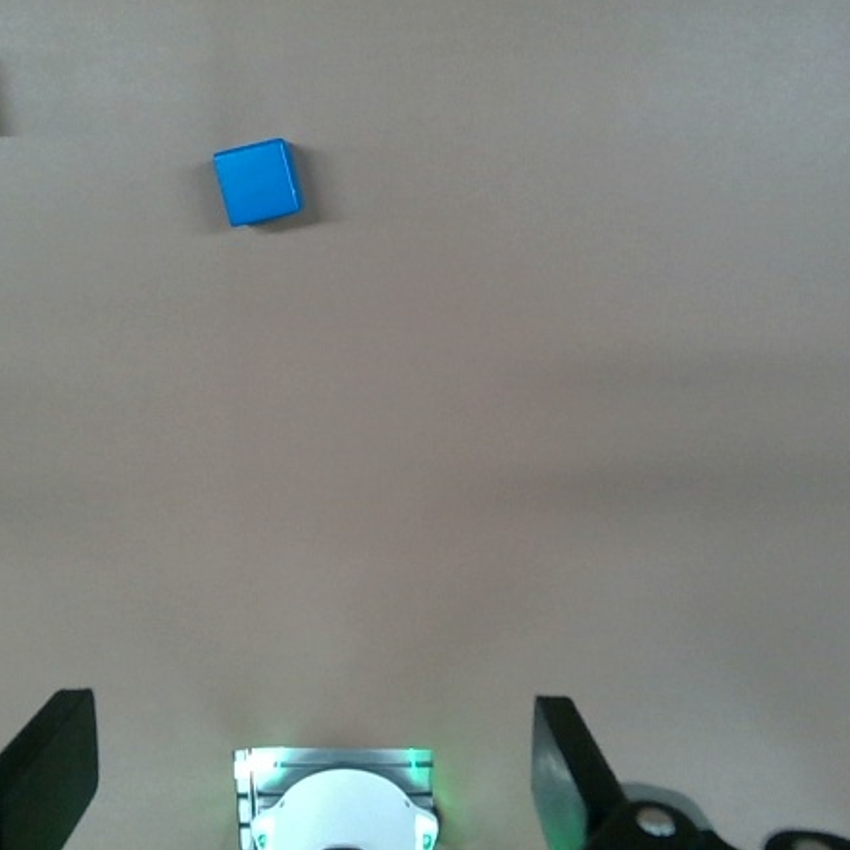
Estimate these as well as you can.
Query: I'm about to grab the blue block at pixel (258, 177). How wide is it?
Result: 5.3 cm
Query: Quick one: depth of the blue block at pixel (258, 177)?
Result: 51.1 cm
